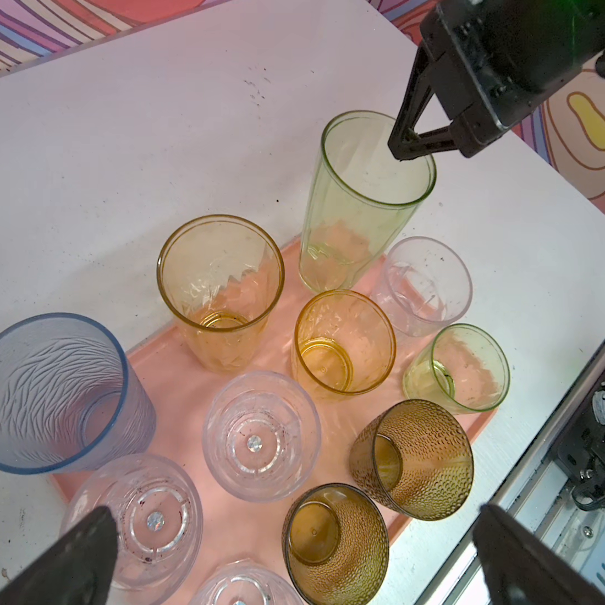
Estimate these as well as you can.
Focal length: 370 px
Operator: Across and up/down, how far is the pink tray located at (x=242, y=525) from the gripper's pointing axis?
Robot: 4.3 centimeters to the left; 19.7 centimeters down.
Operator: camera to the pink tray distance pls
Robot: 31.1 centimeters.
